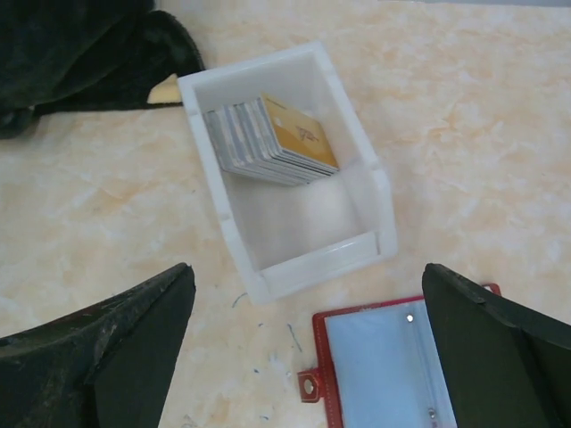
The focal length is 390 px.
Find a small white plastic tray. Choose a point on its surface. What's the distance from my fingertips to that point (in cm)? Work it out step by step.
Where the fingertips would meet: at (310, 269), depth ≈ 14.9 cm
Small white plastic tray: at (321, 261), depth ≈ 29.2 cm
Ahead = object depth - fingertip depth = 29.2 - 14.9 = 14.3 cm
Right of the fingertips ≈ 0.5 cm
Down from the fingertips ≈ 1.4 cm
Total distance = √(ahead² + right² + down²) = √(14.3² + 0.5² + 1.4²) = 14.4 cm
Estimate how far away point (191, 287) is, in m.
0.147
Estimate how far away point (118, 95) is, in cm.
37.1
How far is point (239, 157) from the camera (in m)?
0.285
